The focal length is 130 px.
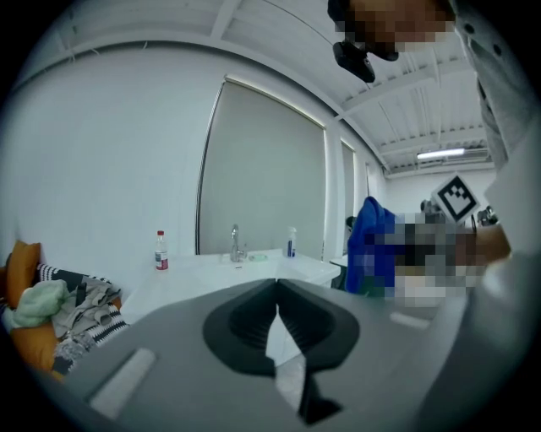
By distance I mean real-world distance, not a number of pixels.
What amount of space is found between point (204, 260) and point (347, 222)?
2116mm

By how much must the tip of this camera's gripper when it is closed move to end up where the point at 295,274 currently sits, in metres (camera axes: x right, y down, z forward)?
(0.109, 0.259, 0.520)

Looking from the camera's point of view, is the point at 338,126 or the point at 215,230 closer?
the point at 215,230

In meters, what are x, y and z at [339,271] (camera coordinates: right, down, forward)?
(0.402, 0.340, 0.688)

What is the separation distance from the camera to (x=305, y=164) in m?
1.468

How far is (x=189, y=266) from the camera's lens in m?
0.608

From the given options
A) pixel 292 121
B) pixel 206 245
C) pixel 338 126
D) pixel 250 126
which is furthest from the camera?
pixel 338 126

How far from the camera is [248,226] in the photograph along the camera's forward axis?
43.25 inches

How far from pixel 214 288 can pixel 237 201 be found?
732 mm

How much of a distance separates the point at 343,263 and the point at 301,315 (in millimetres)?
1256

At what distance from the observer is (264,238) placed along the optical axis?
1.179m

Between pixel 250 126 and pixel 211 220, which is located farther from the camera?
pixel 250 126

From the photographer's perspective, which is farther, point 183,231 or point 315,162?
point 315,162

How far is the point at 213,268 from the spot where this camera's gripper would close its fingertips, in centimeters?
66.7

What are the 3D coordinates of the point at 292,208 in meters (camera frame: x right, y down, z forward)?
(0.213, -0.072, 1.354)

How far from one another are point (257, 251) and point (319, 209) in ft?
3.439

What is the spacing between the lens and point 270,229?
1.211 meters

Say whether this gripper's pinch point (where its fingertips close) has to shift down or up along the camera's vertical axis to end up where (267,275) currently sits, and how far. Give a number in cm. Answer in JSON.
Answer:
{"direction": "down", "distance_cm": 25.5}

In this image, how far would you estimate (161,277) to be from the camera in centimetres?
43.1

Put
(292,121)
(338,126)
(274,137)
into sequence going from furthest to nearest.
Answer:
(338,126), (292,121), (274,137)

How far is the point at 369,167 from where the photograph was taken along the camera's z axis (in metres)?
2.660

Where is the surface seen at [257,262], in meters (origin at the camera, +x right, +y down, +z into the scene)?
(-0.102, 0.310, 0.797)

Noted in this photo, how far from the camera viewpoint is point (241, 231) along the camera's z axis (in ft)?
3.493

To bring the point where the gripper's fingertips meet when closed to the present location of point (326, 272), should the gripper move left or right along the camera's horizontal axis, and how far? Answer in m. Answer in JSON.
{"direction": "right", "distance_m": 0.287}

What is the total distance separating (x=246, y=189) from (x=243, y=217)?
245 mm

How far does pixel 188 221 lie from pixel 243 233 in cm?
45.9

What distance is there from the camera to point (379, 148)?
232.5cm
